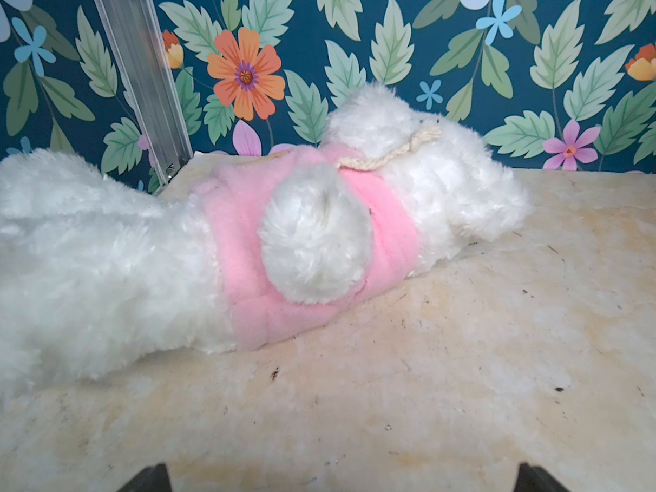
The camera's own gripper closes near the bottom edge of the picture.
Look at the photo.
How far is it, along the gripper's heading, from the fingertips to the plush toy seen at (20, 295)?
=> 0.046 m
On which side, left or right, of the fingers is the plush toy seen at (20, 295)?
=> Left
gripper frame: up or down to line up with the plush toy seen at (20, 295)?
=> Up
